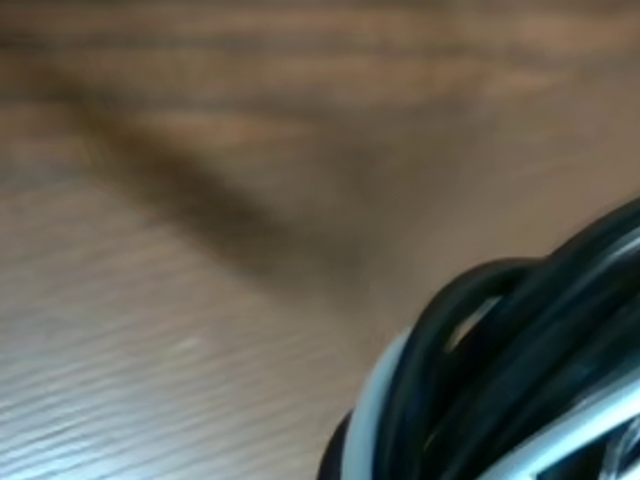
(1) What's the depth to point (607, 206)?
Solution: About 27.8 centimetres.
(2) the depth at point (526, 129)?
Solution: About 26.2 centimetres.
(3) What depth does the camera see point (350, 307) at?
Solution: About 23.6 centimetres.
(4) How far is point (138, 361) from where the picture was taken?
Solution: About 21.1 centimetres.
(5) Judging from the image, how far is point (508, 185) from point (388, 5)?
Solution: About 7.4 centimetres.
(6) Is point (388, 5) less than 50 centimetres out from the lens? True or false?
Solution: True.
